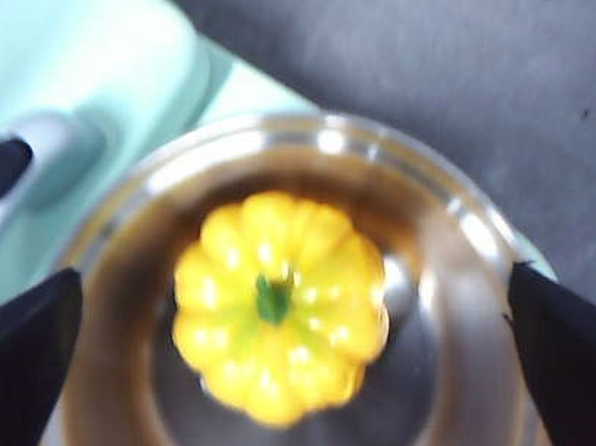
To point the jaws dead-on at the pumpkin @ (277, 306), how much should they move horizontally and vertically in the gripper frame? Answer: Move the gripper 0.6cm left and 6.7cm down.
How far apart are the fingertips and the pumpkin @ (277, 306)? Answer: Distance is 10.8cm.
